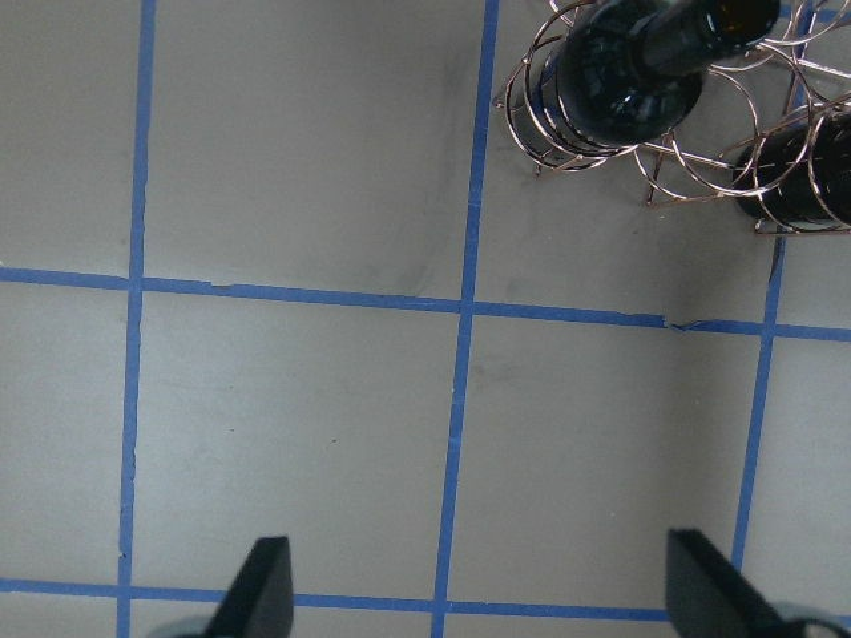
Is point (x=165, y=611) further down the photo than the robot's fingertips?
yes
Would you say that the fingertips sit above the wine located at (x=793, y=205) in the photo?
no
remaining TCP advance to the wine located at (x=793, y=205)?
around 0.243 metres
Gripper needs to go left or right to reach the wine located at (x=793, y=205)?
right
